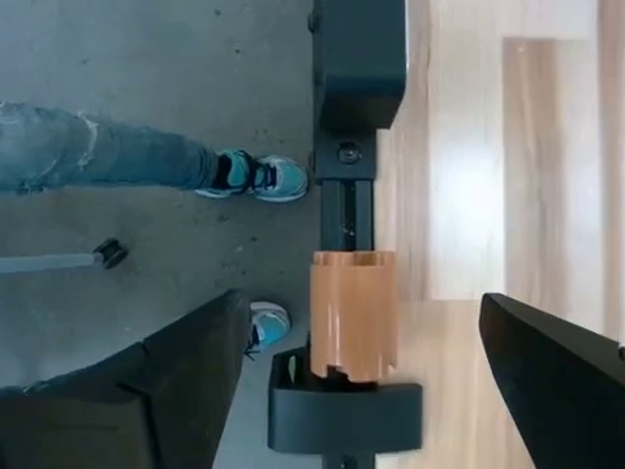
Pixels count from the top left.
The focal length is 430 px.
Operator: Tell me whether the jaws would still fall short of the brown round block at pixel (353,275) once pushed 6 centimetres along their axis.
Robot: no
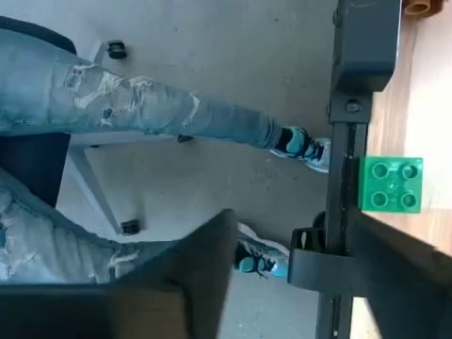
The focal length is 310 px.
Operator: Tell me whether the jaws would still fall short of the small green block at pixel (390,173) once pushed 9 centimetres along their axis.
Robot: no
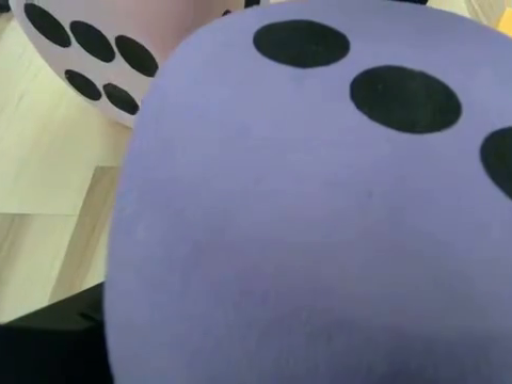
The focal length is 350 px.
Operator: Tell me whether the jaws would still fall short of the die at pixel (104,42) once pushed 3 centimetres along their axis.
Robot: yes
